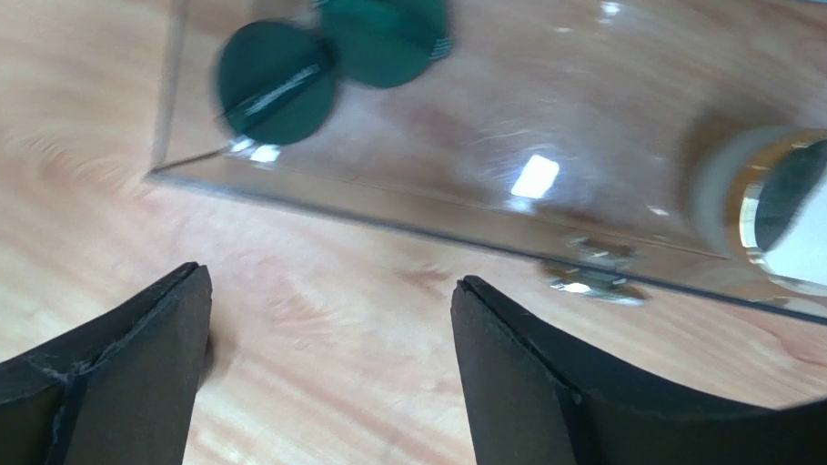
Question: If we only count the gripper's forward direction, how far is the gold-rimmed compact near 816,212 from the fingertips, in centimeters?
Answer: 4.3 centimeters.

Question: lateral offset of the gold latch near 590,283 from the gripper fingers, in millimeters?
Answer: Right: 102 millimeters.

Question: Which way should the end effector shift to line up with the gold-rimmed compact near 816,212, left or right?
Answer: Right.

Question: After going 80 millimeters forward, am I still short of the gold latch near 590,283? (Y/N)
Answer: N.

